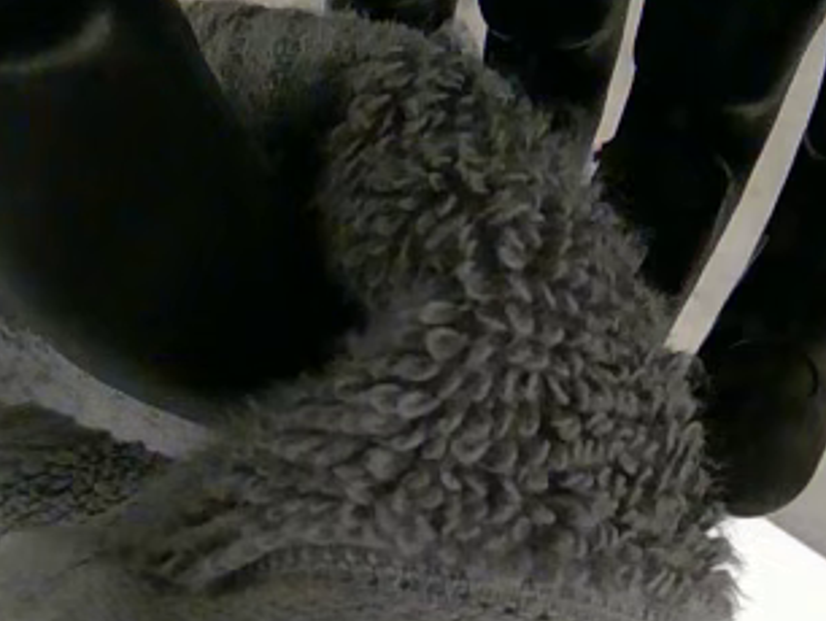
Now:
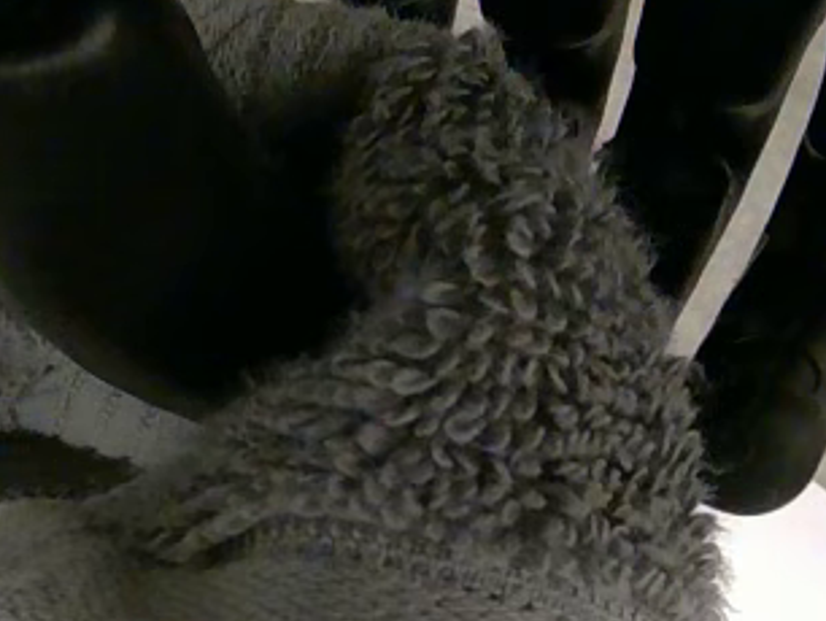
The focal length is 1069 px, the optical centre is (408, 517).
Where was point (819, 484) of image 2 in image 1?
out of view
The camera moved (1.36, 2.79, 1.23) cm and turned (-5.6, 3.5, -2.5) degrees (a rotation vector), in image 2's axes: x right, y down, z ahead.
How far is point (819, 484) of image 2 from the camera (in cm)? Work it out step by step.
Same point in image 1: out of view, so can't triangulate
Estimated depth ≈ 61.6 cm
